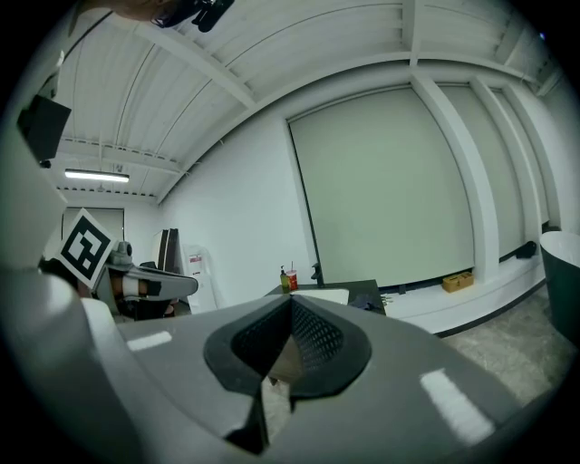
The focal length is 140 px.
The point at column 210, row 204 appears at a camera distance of 1.685 meters.
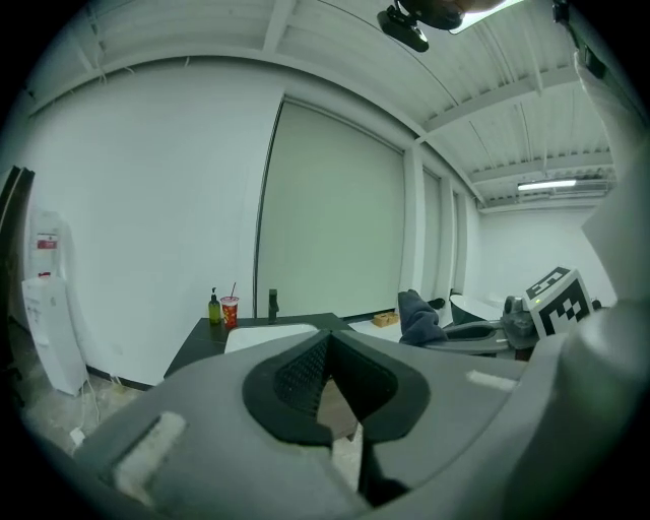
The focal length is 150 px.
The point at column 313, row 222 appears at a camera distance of 1.173 meters.
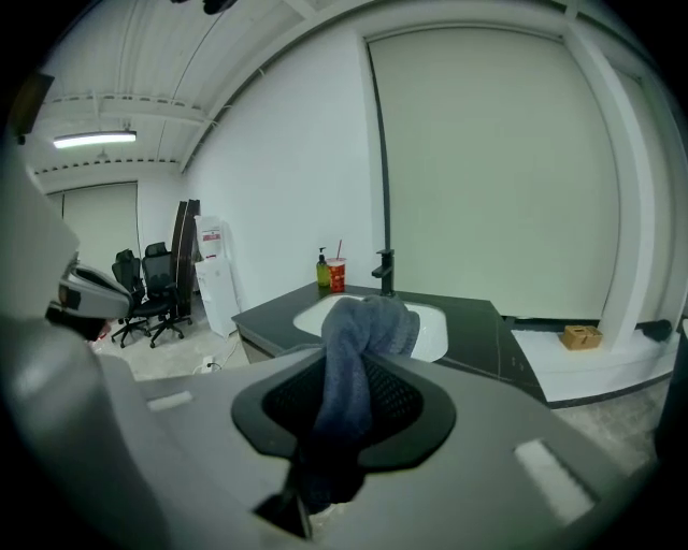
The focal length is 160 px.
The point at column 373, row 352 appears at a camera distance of 0.096 meters.
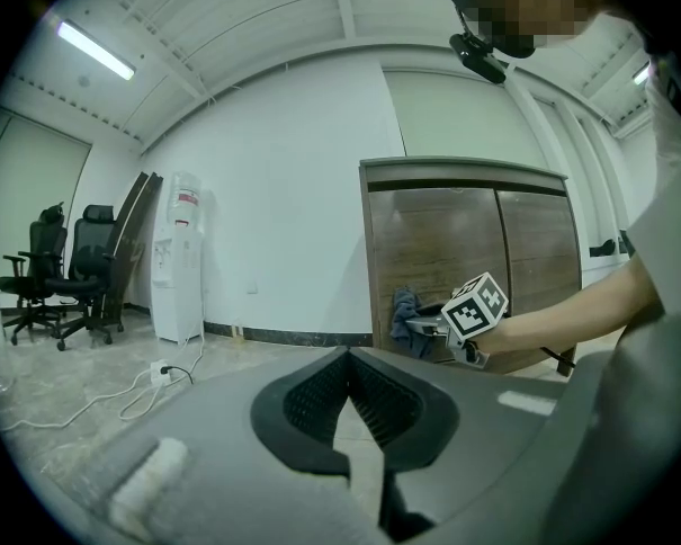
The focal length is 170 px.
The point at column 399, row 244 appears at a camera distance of 0.383 meters.
